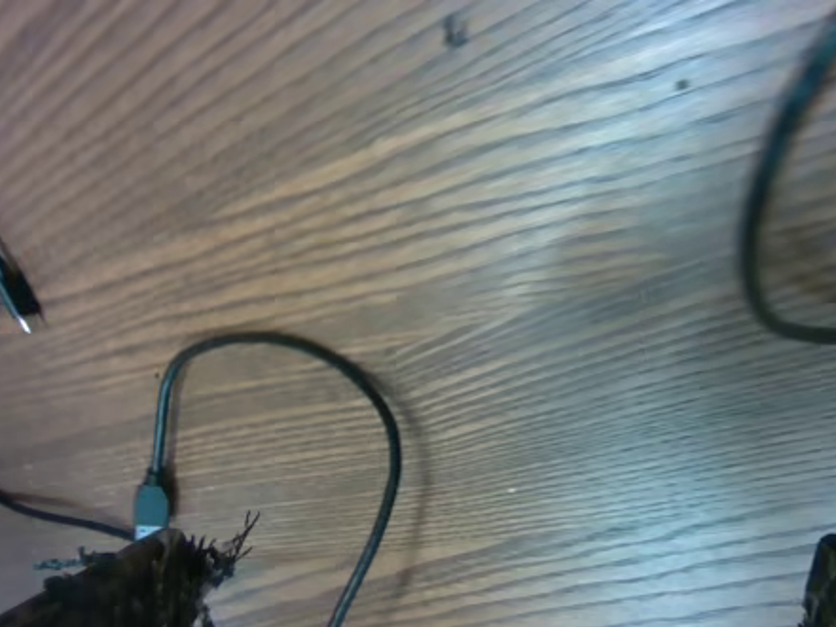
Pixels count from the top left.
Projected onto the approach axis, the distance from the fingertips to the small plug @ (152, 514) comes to 17.2 cm.
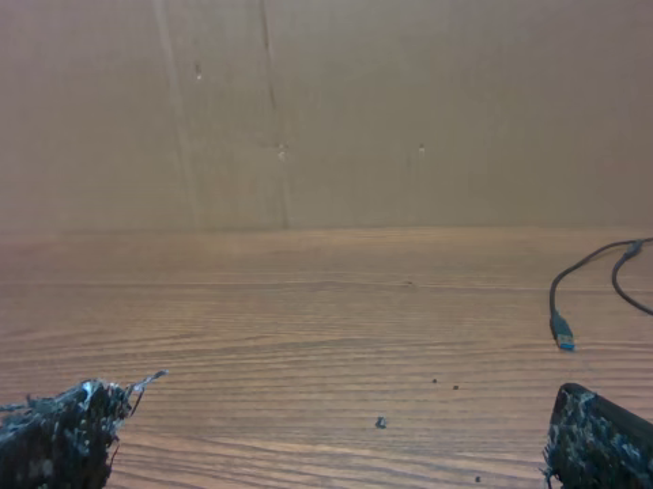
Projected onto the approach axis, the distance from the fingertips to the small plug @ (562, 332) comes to 25.7 cm.
